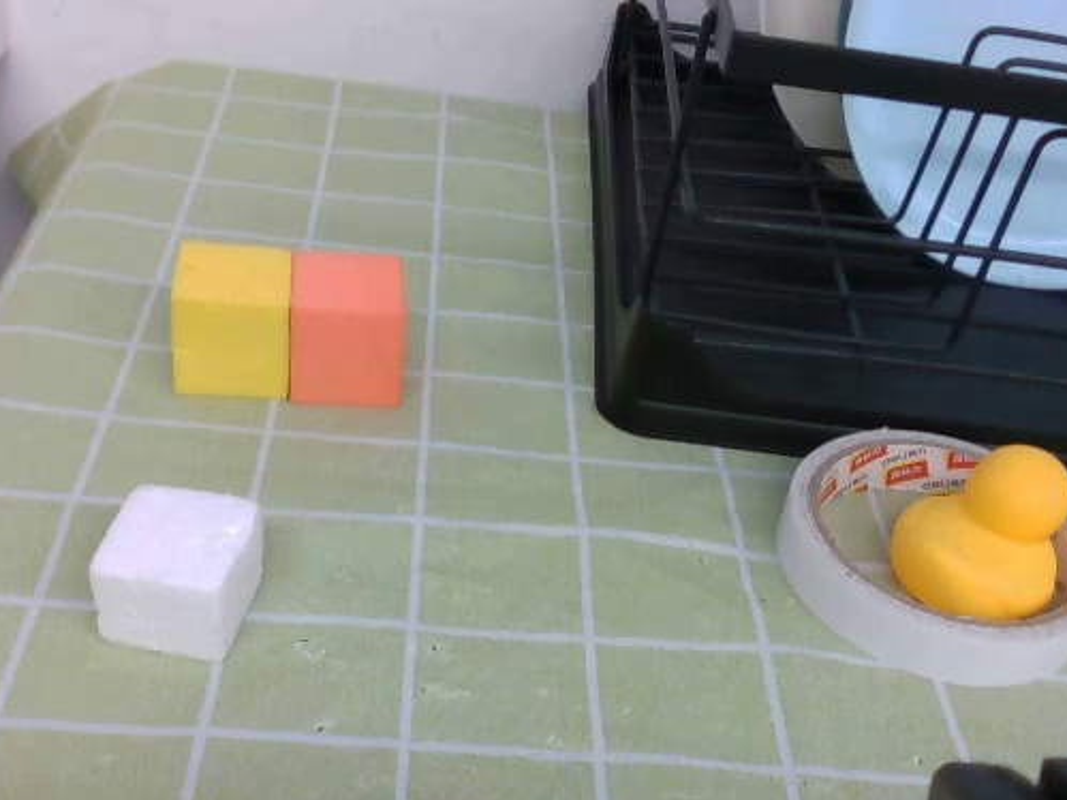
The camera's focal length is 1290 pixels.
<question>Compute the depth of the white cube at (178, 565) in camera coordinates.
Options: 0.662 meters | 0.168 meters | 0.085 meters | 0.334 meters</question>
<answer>0.334 meters</answer>
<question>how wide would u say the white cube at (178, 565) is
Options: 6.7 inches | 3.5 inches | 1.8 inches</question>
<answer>1.8 inches</answer>
